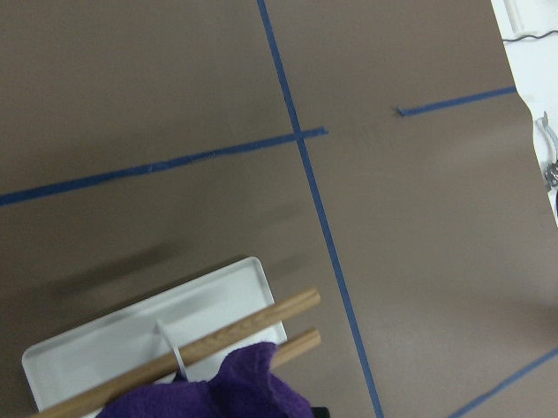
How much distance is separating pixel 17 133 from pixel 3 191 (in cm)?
5.8

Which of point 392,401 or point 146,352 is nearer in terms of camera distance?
point 146,352

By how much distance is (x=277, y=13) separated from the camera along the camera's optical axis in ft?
1.697

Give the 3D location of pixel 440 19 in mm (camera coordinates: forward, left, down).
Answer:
(616, -241, -284)

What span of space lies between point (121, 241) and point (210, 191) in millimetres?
107

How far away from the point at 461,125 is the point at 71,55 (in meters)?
0.519

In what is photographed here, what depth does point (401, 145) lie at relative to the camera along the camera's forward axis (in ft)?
1.850

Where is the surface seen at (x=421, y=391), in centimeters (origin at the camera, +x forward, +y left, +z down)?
(52.8, -18.4, 23.5)

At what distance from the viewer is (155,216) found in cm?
43.4

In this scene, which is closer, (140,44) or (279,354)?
(279,354)

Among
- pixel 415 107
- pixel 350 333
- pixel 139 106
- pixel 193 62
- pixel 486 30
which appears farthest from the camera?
pixel 486 30

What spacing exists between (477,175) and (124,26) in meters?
0.510

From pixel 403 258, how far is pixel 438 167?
0.475 feet

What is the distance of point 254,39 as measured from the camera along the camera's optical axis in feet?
1.645

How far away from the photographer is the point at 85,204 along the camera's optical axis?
0.410 m

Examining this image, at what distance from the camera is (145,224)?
0.429 m

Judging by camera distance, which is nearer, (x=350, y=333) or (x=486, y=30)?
(x=350, y=333)

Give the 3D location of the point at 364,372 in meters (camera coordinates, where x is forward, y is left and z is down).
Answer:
(0.501, -0.104, 0.200)

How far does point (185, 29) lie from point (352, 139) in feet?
0.794

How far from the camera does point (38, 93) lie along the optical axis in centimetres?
40.7

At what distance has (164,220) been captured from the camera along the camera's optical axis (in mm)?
437

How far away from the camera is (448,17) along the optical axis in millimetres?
624

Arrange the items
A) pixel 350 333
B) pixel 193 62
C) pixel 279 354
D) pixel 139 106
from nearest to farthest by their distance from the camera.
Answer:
pixel 279 354, pixel 139 106, pixel 193 62, pixel 350 333
